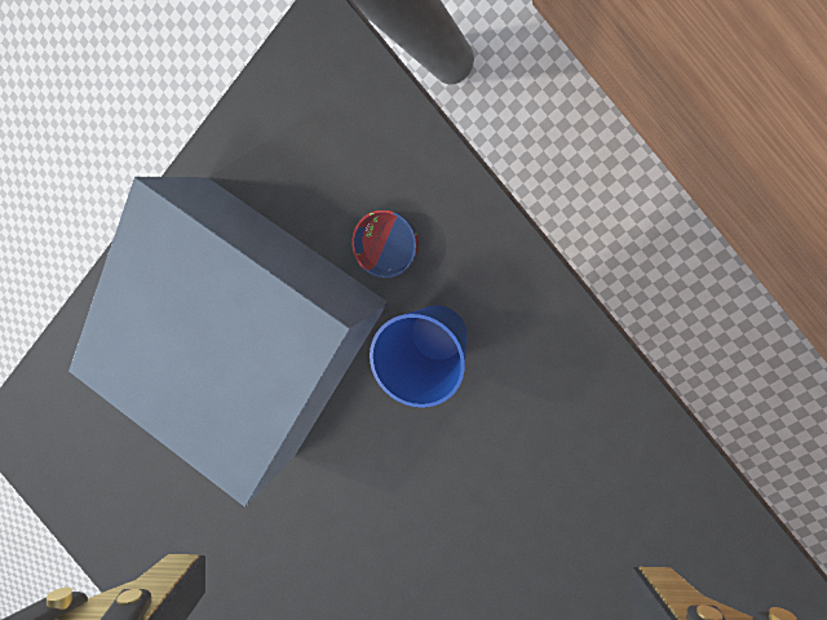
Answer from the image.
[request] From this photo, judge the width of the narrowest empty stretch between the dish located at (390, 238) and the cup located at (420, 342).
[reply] around 3.9 cm
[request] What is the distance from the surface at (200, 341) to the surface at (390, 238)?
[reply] around 20.4 cm
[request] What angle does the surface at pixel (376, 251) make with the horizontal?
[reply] around 0 degrees
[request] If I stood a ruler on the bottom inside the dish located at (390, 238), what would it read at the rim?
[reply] around 1.6 cm
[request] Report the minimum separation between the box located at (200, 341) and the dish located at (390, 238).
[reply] around 2.1 cm
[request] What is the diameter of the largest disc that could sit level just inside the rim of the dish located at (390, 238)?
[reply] around 6.1 cm
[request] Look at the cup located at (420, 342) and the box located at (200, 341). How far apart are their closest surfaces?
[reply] around 1.9 cm
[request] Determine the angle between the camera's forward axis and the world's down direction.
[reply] around 22 degrees
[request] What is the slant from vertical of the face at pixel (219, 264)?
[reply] around 90 degrees
